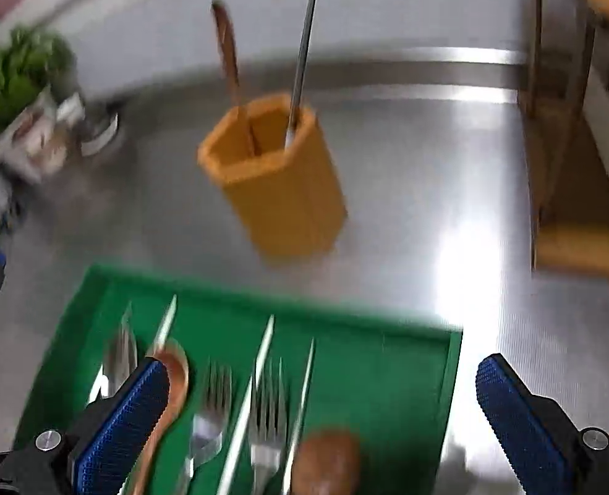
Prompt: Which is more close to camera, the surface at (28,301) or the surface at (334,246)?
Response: The nearer one is the surface at (334,246).

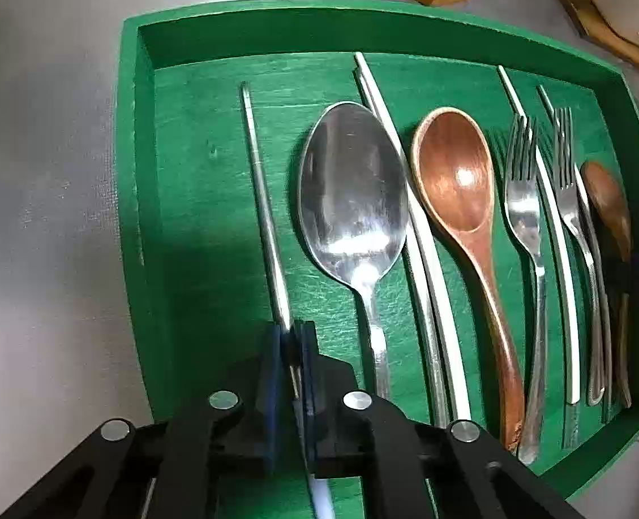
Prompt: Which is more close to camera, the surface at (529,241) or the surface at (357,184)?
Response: The nearer one is the surface at (357,184).

